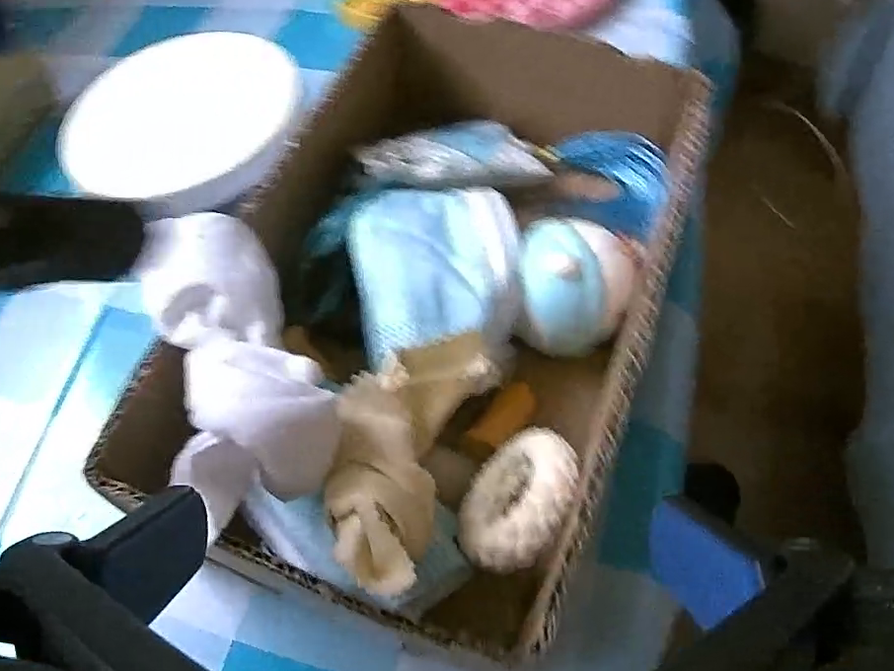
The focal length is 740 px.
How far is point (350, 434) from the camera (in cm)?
19.5
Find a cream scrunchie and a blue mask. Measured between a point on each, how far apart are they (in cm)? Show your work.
Cream scrunchie: at (521, 487), depth ≈ 21.3 cm
Blue mask: at (426, 265), depth ≈ 23.3 cm
Offset across the image ≈ 7.3 cm
Depth offset = 23.3 - 21.3 = 2.0 cm
Distance = sqrt(offset across the image^2 + depth offset^2) = sqrt(7.3^2 + 2.0^2) = 7.6 cm
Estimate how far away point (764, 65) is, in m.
1.093
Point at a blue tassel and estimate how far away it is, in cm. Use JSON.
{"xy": [610, 167], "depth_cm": 29.9}
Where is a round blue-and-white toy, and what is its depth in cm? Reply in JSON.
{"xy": [570, 285], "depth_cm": 23.4}
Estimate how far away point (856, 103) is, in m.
0.858
